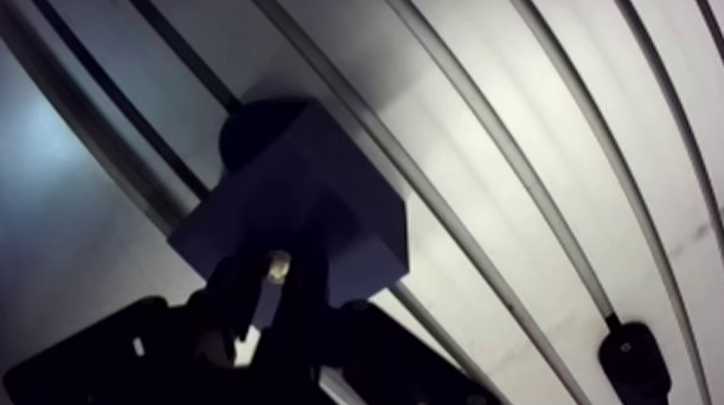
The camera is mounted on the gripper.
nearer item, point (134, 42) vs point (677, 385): point (134, 42)
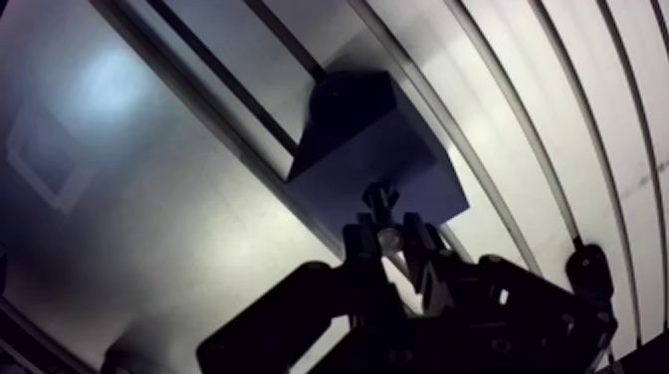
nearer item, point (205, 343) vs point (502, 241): point (205, 343)
